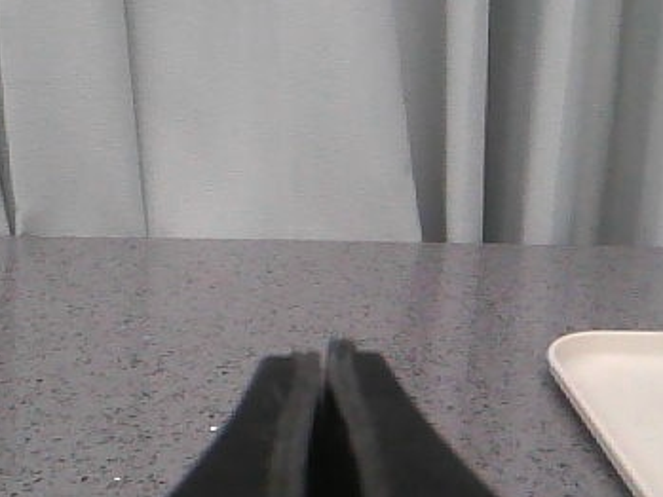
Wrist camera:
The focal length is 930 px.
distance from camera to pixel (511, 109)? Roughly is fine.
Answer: Its depth is about 26 inches.
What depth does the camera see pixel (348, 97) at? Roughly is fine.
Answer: 25 inches or so.
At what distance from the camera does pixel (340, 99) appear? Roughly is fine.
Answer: Maybe 25 inches.
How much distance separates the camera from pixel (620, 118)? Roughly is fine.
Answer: The depth is 27 inches.
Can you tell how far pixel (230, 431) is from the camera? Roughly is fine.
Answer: 4 inches.
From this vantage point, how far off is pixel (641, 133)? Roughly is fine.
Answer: It's roughly 26 inches from the lens.
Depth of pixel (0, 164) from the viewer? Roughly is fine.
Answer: 25 inches from the camera.
